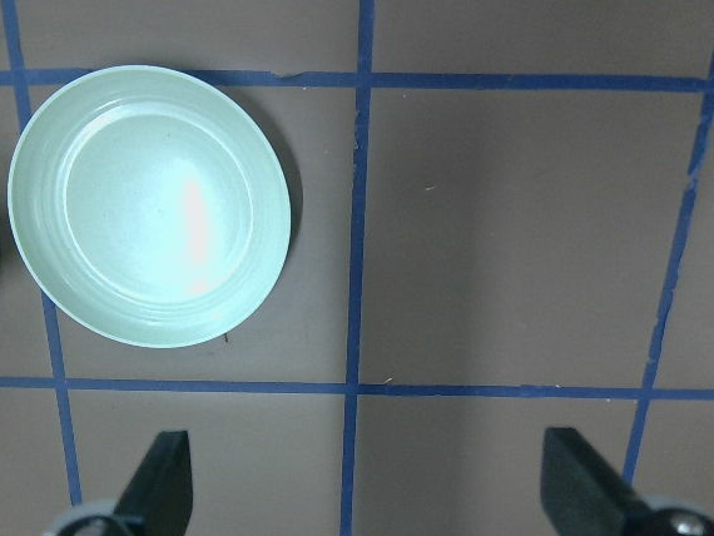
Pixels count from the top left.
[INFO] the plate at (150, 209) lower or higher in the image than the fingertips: higher
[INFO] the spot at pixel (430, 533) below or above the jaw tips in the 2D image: below
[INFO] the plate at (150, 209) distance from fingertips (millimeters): 315
